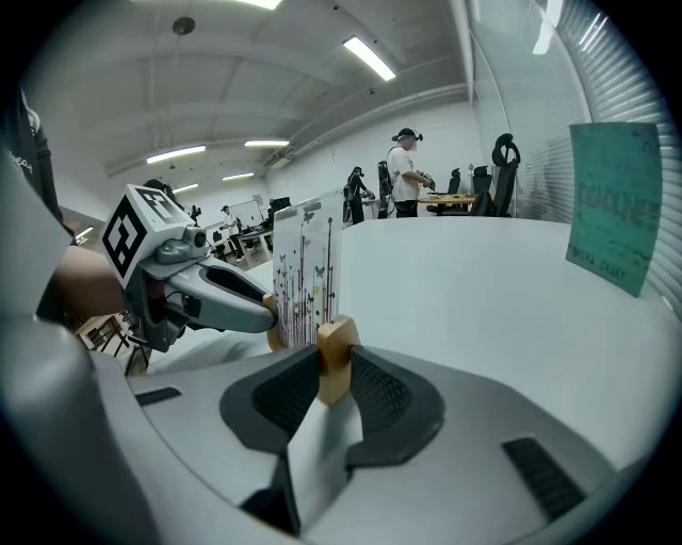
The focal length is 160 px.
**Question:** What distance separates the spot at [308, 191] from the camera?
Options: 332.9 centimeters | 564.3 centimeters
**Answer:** 564.3 centimeters

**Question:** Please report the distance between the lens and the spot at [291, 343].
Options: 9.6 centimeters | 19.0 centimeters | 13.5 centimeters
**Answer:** 13.5 centimeters

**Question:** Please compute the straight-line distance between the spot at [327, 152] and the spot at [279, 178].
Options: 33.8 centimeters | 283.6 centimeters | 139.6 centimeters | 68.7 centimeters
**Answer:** 283.6 centimeters

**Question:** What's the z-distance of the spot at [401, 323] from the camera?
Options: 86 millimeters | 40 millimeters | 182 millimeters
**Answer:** 182 millimeters

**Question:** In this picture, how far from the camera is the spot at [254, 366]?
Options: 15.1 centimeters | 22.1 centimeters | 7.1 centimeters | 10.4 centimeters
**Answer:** 7.1 centimeters

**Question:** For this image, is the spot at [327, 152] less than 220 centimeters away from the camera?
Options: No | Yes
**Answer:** No

